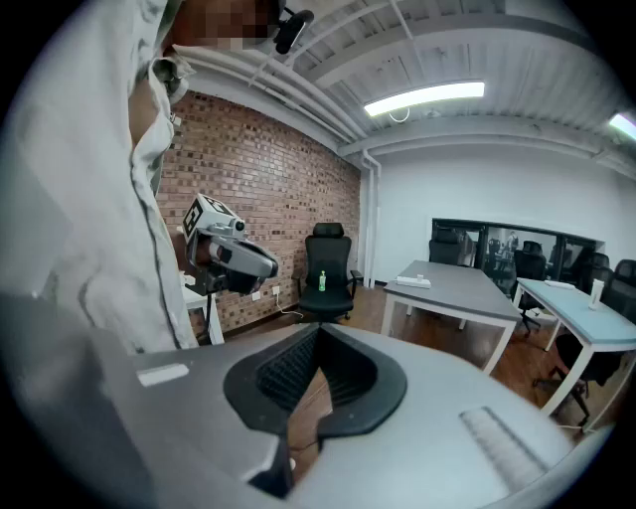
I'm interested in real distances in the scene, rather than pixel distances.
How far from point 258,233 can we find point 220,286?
1264 millimetres

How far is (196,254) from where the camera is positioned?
17.4 cm

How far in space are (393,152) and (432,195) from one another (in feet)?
3.327

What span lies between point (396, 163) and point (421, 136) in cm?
81.5

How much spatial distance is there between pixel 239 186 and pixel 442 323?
2.619m

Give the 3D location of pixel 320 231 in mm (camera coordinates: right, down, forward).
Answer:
(-3, -205, 1561)

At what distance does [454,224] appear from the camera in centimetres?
179.2

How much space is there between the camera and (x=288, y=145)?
1.453m

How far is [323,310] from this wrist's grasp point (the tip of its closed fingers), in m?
1.138

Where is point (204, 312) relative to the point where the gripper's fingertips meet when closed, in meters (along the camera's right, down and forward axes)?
(-0.926, 0.444, 0.870)

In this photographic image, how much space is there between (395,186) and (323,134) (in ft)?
4.580

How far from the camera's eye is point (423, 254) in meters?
2.068

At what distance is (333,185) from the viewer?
2.101 m

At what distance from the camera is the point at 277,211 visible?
148.8cm

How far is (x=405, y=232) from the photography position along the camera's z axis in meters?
2.219

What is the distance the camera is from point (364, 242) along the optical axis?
9.089ft

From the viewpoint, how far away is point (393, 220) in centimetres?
233.5

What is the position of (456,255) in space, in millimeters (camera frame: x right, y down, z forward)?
(1886, 75, 1670)

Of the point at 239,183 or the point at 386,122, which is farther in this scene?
the point at 386,122

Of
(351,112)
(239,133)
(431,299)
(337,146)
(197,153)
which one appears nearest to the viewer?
(431,299)

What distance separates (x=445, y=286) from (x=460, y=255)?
1.619 meters

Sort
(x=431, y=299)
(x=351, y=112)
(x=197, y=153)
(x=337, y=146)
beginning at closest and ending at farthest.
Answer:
(x=431, y=299) → (x=197, y=153) → (x=351, y=112) → (x=337, y=146)

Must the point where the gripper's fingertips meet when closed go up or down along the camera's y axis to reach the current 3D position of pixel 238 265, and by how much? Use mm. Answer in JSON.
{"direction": "up", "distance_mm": 35}

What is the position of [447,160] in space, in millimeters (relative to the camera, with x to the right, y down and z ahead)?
(1891, -1345, 1639)

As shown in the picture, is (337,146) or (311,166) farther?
(337,146)

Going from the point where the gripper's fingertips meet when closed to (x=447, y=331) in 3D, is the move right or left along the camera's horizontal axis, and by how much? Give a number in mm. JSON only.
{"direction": "right", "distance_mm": 1429}
